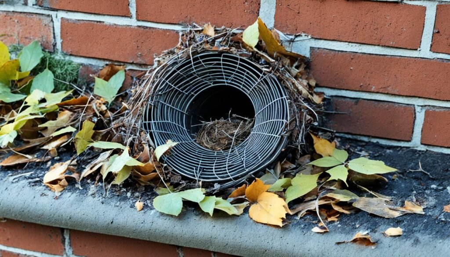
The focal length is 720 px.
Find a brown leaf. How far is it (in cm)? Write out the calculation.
Location: (377, 207)
Endpoints: (353, 202), (405, 213)
Size in pixels = √((405 - 353)² + (213 - 202)²) = 53 px
Physical size ≈ 7.7 cm
Distance = focal length × physical size / size in pixels = 720 × 7.7 / 53 = 104.6 cm
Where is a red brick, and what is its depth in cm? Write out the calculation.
Location: (114, 41)
Endpoints: (60, 36), (176, 45)
Size in pixels = √((176 - 60)² + (45 - 36)²) = 116 px
Physical size ≈ 20.8 cm
Distance = focal length × physical size / size in pixels = 720 × 20.8 / 116 = 129.1 cm
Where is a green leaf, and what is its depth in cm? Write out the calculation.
Location: (369, 166)
Endpoints: (348, 164), (396, 169)
Size in pixels = √((396 - 348)² + (169 - 164)²) = 48 px
Physical size ≈ 7.3 cm
Distance = focal length × physical size / size in pixels = 720 × 7.3 / 48 = 109.5 cm
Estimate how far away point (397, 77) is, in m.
1.19
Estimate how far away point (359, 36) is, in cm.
118.6
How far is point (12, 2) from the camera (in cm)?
130.5
